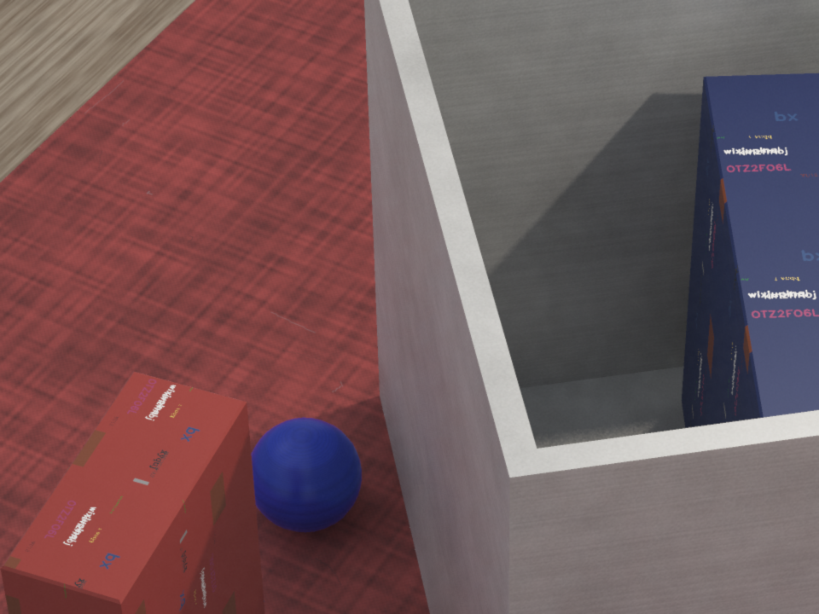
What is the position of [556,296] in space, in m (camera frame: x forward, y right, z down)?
(1.033, 0.057, -0.004)

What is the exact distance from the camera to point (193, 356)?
108.5cm

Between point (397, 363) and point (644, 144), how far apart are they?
122mm

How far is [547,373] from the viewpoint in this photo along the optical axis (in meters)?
1.060

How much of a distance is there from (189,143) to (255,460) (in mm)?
233

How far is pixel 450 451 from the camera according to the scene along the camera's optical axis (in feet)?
2.809

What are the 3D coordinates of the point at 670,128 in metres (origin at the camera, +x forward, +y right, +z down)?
(0.986, 0.096, -0.066)

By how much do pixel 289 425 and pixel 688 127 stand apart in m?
0.184

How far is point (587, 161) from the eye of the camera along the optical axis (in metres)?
0.990

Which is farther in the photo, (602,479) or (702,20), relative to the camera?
(702,20)

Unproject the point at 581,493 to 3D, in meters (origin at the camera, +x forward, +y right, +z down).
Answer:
(0.737, 0.047, 0.051)

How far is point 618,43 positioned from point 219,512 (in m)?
0.247

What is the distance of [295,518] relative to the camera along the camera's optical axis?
0.991 meters

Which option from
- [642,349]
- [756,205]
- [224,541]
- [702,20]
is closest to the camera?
[224,541]

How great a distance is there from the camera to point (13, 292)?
1.116 m

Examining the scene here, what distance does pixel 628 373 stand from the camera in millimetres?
1068

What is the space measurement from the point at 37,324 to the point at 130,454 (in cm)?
31.1

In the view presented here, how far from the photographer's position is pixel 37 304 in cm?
111.0

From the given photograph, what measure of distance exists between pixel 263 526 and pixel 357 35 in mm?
309

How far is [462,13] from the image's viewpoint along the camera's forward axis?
93.5cm

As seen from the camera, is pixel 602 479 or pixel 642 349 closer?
pixel 602 479

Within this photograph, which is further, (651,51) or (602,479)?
(651,51)

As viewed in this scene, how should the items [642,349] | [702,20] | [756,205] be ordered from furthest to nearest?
[642,349], [702,20], [756,205]
